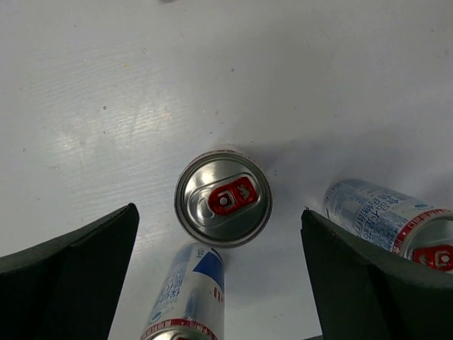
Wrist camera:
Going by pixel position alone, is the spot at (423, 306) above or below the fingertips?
below
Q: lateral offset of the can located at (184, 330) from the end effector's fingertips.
left 1.9 centimeters
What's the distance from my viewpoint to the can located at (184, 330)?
16.7 centimeters
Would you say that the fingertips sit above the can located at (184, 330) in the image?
yes
